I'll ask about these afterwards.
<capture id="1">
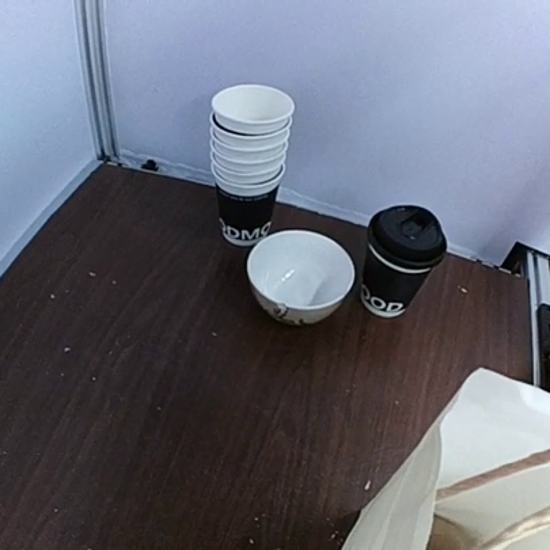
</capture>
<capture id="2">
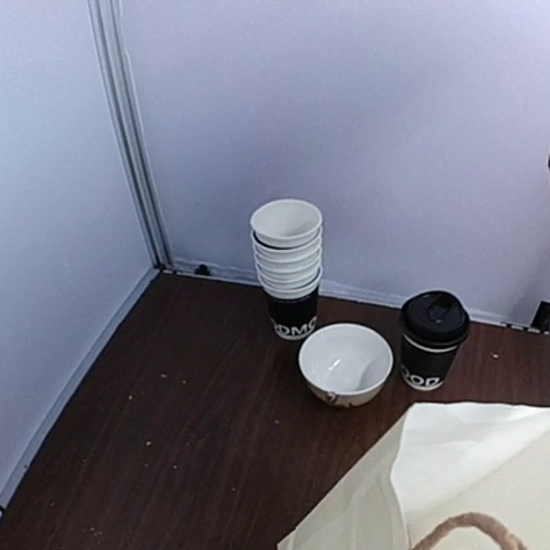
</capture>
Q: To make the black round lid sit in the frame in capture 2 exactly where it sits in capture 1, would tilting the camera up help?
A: No
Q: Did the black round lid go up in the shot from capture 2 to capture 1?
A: Yes
